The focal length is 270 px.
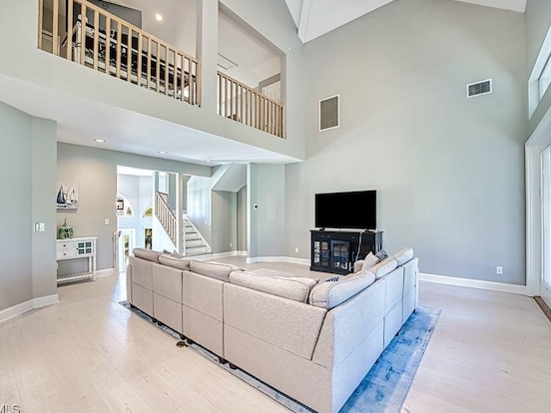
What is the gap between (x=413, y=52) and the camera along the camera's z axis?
5099 mm

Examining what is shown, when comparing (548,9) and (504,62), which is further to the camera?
(504,62)

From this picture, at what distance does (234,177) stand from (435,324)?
19.1 feet

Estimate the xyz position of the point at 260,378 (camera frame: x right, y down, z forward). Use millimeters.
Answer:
(-113, 1231, 1949)

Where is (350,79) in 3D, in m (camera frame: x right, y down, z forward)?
(1.60, -2.71, 5.89)

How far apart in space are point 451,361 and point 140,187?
10607 millimetres

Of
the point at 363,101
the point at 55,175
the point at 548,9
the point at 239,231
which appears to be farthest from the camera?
the point at 239,231

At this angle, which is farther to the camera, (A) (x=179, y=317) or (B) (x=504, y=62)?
(B) (x=504, y=62)

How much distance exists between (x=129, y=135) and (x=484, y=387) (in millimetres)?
5098

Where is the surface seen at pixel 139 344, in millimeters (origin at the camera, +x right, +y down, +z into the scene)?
(-1314, 1330, 2598)

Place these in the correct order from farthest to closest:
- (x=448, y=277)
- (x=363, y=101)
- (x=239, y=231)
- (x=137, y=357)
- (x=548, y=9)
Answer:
(x=239, y=231) → (x=363, y=101) → (x=448, y=277) → (x=548, y=9) → (x=137, y=357)

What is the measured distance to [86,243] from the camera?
16.2 feet

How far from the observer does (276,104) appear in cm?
589

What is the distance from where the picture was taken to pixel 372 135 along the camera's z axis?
18.2 feet

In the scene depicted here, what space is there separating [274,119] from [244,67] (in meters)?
2.19

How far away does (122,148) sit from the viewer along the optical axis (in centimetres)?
531

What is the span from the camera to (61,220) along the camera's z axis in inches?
192

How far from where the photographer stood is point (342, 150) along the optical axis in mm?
5985

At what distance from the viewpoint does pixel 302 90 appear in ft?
21.7

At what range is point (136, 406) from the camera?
5.77 feet

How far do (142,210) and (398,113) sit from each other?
920 cm

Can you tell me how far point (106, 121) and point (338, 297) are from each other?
370 cm

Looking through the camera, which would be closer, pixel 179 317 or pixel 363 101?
pixel 179 317
